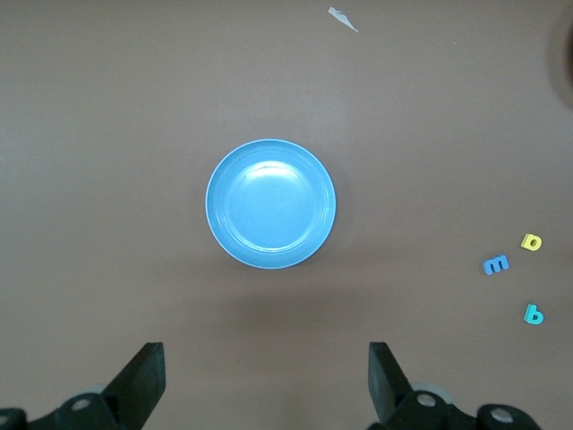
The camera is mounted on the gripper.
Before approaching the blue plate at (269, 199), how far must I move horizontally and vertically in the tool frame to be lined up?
left 0.8 in and up 2.3 in
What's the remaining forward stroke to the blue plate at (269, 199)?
15.2 in
